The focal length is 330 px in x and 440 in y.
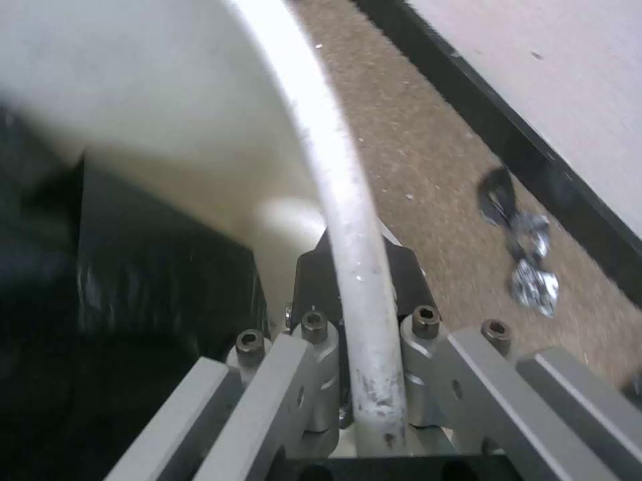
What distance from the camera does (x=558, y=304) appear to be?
0.38 metres

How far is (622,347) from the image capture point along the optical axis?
1.222 ft

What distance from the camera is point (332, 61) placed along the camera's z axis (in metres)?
0.47

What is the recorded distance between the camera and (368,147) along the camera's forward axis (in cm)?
44.6

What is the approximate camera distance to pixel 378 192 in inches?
16.98

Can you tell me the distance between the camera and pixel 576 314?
379mm

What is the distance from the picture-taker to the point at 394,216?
0.42 m

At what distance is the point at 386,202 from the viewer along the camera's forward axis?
0.43m
